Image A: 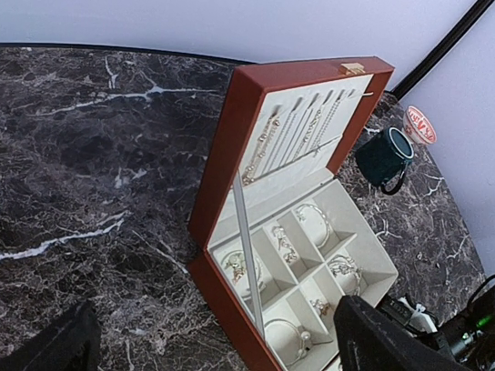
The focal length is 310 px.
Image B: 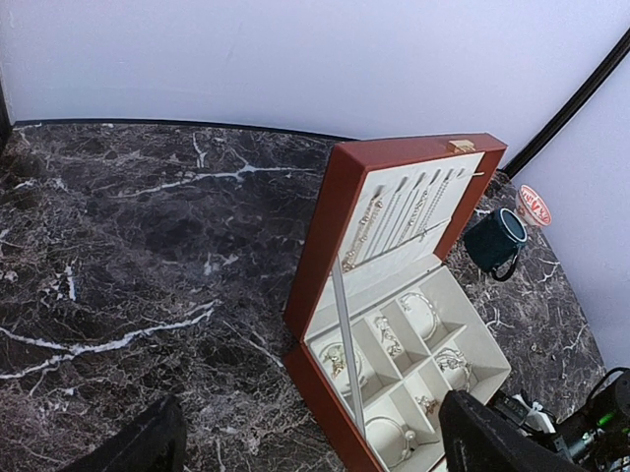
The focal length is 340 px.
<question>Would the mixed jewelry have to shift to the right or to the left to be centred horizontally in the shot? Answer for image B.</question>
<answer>left</answer>
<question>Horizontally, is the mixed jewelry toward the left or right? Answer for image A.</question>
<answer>right</answer>
